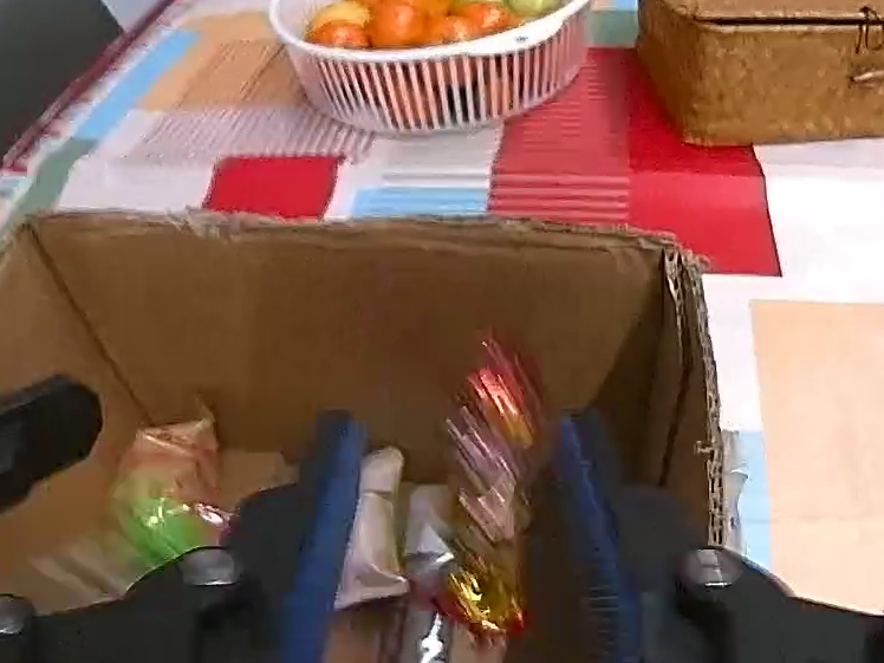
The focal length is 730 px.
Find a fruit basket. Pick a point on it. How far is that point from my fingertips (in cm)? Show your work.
Where the fingertips would meet: pixel (464, 434), depth ≈ 12.9 cm
Fruit basket: pixel (444, 89), depth ≈ 46.9 cm
Ahead = object depth - fingertip depth = 46.9 - 12.9 = 34.0 cm
Right of the fingertips ≈ -1.0 cm
Down from the fingertips ≈ -13.1 cm
Straight-line distance = √(ahead² + right² + down²) = √(34.0² + (-1.0)² + (-13.1)²) = 36.5 cm
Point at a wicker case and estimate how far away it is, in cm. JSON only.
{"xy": [766, 40], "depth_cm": 40.5}
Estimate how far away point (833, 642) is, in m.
0.068
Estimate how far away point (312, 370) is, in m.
0.258
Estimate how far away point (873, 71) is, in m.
0.412
